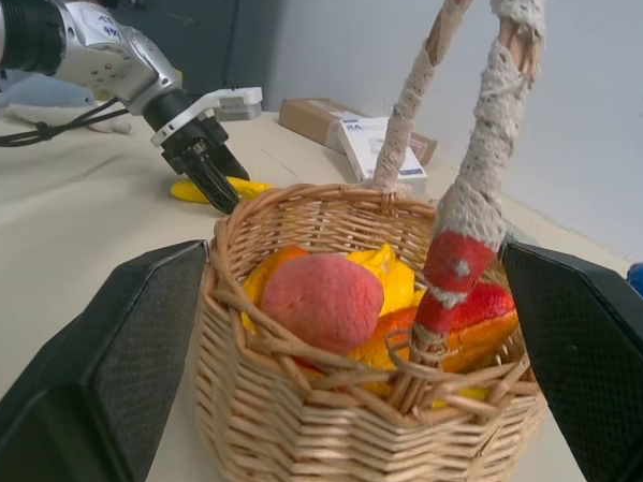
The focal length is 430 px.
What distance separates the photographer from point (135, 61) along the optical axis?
0.366 m

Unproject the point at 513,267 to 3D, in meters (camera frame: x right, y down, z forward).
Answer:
(0.044, 0.006, 0.097)

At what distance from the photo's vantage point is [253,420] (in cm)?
17.2

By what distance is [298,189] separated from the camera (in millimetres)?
289

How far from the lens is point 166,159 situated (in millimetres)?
406

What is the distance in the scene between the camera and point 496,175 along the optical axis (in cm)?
12.5

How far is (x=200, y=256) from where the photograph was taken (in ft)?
0.313

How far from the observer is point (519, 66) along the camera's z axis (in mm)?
124

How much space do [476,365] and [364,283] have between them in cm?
8.2

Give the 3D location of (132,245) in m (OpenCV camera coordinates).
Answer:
(-0.163, 0.004, 0.365)

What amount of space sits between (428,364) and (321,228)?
189 mm

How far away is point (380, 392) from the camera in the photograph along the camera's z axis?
0.148 m

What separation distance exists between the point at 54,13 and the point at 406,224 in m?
0.313

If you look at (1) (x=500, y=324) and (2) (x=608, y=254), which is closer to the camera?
(1) (x=500, y=324)

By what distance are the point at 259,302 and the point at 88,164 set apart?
1.163ft

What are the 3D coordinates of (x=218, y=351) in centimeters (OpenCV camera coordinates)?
(-4.5, 4.8, 18.5)

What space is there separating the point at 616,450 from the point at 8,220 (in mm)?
432

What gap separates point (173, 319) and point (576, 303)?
2.83 inches

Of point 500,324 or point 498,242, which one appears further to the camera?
point 500,324

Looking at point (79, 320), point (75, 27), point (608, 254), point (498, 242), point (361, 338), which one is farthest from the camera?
point (608, 254)

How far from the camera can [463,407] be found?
0.150 m

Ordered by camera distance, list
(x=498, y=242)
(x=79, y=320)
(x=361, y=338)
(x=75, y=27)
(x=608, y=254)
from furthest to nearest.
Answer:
1. (x=608, y=254)
2. (x=75, y=27)
3. (x=361, y=338)
4. (x=498, y=242)
5. (x=79, y=320)

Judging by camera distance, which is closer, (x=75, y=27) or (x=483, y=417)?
(x=483, y=417)
